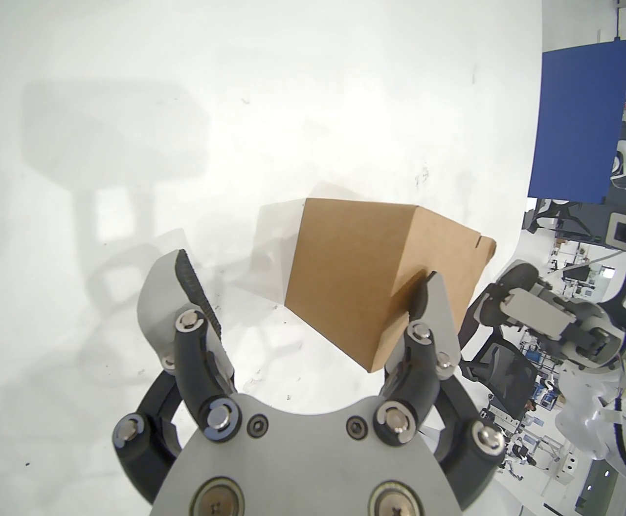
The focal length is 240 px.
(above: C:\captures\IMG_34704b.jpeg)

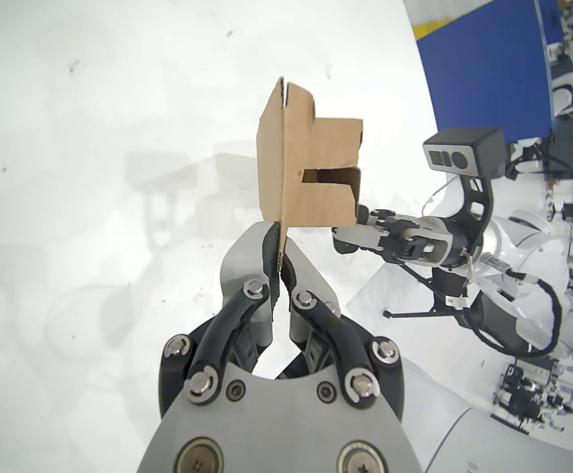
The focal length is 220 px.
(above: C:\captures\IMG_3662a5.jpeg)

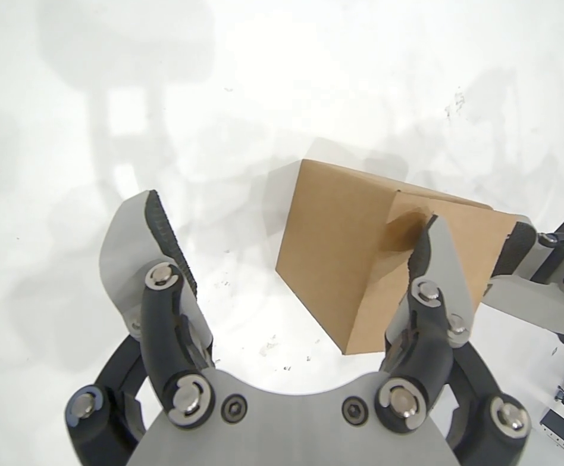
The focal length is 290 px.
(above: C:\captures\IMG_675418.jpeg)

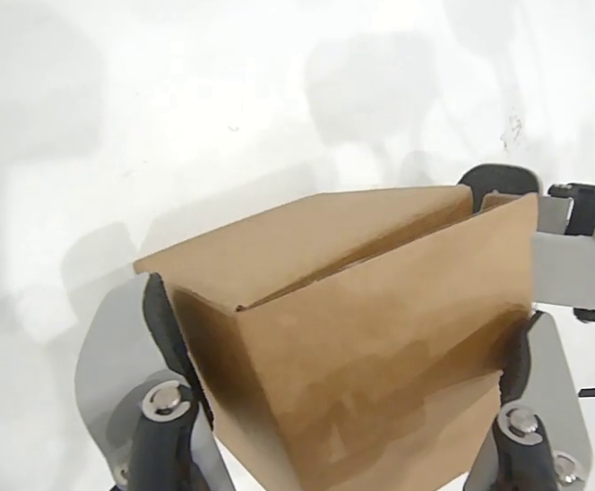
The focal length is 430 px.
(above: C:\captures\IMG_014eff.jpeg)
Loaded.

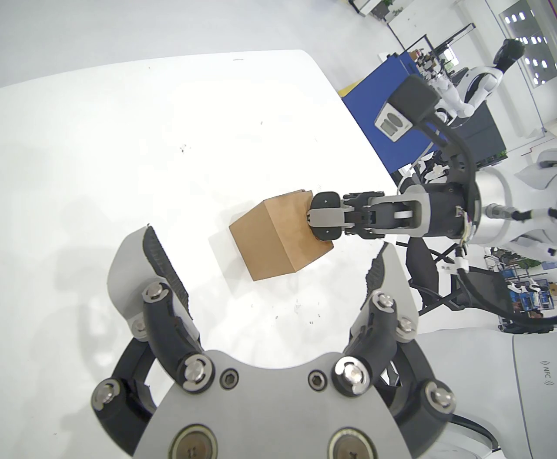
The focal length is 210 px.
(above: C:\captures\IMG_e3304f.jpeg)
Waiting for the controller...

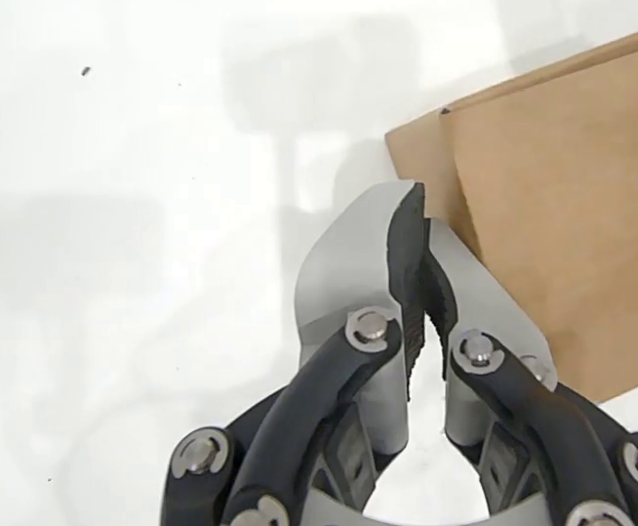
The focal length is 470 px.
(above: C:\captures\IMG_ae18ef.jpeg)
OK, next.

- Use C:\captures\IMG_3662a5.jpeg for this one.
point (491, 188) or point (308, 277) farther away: point (491, 188)
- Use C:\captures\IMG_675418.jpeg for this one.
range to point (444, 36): 0.19 m
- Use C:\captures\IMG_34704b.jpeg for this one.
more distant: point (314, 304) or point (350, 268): point (314, 304)
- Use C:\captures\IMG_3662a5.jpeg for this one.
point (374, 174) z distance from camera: 0.41 m
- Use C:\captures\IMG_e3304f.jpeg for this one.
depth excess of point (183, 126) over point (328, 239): 0.04 m
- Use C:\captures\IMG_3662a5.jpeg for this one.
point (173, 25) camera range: 0.22 m
